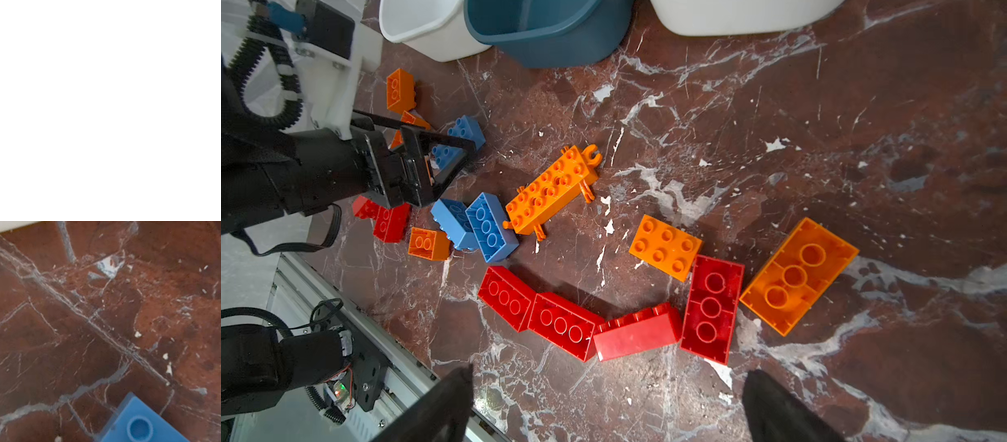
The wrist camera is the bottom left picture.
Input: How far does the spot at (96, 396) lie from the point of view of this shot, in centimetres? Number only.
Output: 11.4
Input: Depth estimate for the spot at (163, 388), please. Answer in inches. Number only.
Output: 4.5
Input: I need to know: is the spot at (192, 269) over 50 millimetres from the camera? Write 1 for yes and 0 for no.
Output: 1
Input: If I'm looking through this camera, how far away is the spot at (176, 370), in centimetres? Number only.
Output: 11.6
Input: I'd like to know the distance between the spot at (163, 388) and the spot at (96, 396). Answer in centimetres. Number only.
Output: 3.1
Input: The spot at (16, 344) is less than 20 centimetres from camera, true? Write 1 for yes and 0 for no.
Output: 1
